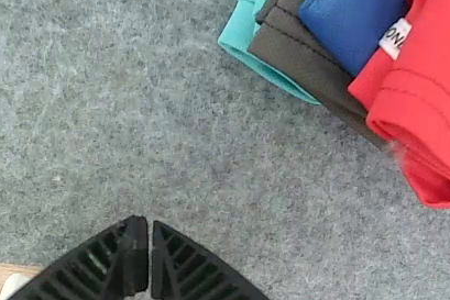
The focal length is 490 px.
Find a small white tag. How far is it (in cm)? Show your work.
Location: (394, 39)
Edges: (387, 52), (404, 18)
Apparent size = √((404 − 387)² + (52 − 18)²) = 38 px
True size ≈ 1.2 cm
Distance from the camera = focal length × true size ÷ apparent size = 490 × 1.2 ÷ 38 = 15.5 cm
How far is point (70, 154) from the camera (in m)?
0.214
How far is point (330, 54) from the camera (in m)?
0.171
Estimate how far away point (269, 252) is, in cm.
23.7
